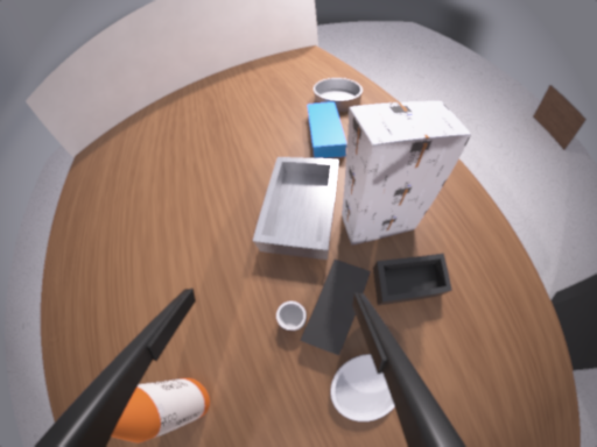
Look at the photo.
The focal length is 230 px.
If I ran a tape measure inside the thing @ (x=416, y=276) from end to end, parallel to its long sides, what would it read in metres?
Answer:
0.08
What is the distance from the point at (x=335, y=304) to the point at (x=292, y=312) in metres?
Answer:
0.06
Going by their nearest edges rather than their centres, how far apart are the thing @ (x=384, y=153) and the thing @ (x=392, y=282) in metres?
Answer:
0.04
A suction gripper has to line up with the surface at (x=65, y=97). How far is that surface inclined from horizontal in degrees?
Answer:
90
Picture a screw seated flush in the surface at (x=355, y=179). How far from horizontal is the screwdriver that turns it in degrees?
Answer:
0
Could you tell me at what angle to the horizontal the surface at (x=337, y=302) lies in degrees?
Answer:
0
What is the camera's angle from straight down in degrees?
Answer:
29
